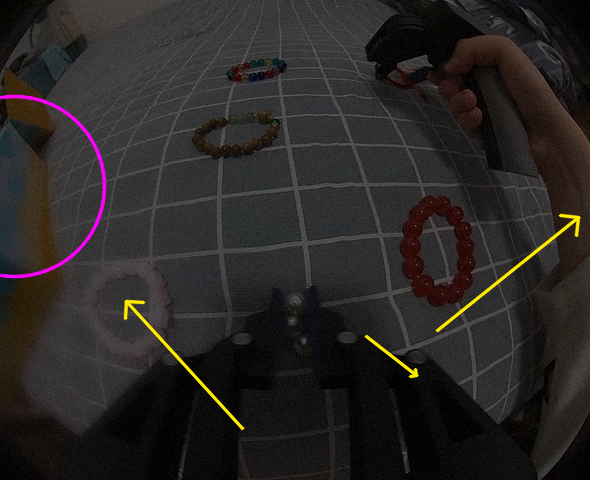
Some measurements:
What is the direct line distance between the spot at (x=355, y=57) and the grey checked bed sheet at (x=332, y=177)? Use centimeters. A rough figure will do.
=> 25
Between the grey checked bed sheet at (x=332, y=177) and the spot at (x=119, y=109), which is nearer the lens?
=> grey checked bed sheet at (x=332, y=177)
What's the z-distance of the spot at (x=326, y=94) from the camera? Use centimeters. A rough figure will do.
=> 18
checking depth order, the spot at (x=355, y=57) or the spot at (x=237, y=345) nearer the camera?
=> spot at (x=237, y=345)
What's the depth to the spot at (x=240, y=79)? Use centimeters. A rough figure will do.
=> 20
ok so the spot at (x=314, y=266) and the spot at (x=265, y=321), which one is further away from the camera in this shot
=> spot at (x=314, y=266)
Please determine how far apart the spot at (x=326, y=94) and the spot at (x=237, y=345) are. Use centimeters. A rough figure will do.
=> 22
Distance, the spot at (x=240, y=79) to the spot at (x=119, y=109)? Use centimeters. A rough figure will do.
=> 17
